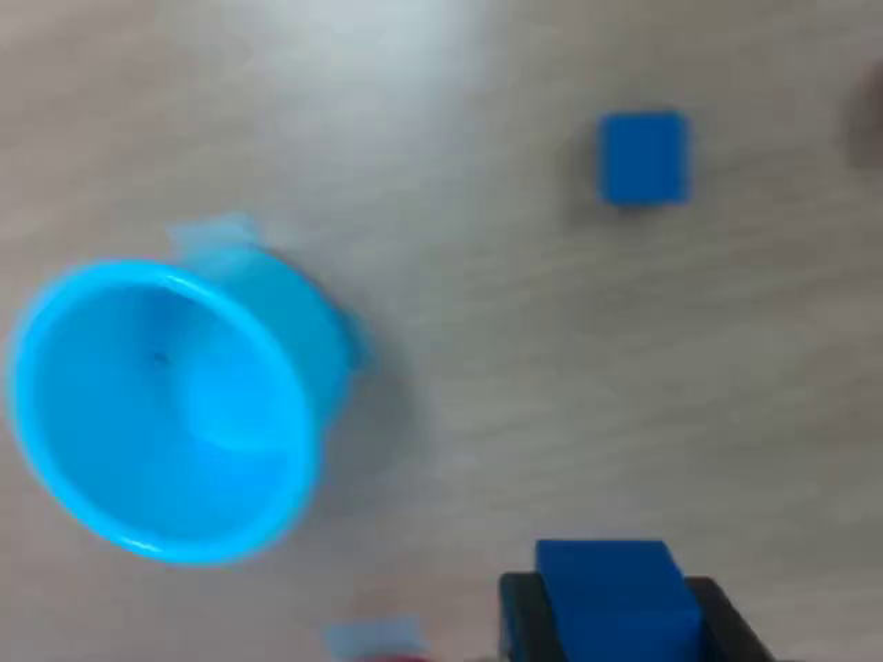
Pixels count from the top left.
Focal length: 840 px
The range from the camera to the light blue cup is 33.5 centimeters.
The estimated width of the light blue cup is 10.2 centimeters.
